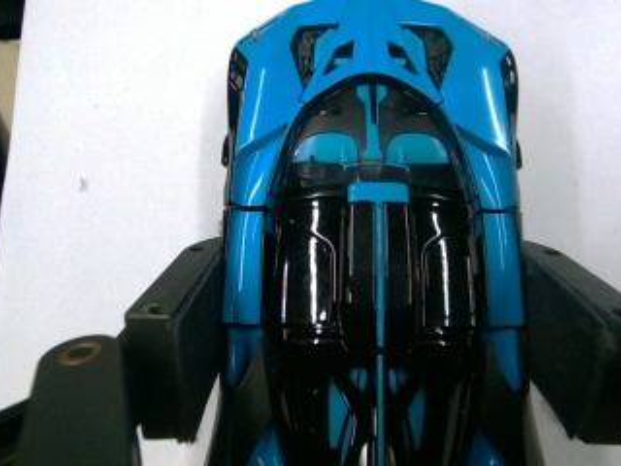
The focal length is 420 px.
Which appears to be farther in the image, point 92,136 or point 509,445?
point 92,136

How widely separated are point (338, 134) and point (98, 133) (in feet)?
0.258

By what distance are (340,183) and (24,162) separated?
99mm

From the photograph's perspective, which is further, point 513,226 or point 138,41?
point 138,41

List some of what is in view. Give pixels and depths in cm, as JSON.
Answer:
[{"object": "car", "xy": [371, 175], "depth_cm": 7.9}]

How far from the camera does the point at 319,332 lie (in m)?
0.073

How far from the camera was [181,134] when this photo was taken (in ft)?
0.399

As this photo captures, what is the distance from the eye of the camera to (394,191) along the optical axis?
0.251ft

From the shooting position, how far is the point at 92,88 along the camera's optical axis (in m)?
0.126

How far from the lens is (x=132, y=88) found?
125 mm

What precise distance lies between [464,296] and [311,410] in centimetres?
3.4

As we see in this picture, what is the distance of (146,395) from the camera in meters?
0.067

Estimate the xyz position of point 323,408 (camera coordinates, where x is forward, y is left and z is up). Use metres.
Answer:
(0.073, -0.002, -0.030)

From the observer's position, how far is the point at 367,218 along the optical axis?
0.075m

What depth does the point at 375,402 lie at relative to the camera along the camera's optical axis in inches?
2.81

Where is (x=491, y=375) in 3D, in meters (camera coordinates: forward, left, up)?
(0.073, -0.032, -0.025)

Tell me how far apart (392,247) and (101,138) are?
94 mm
